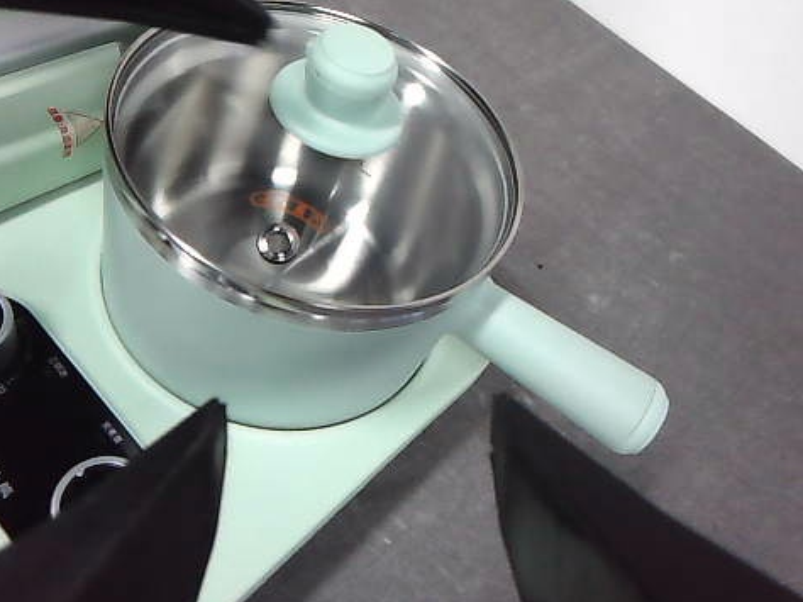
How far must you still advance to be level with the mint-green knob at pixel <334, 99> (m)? 0.155 m
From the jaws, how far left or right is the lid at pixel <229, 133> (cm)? Left 5.1 cm
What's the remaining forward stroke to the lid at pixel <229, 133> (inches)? 7.6 in
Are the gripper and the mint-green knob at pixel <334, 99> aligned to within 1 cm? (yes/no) No
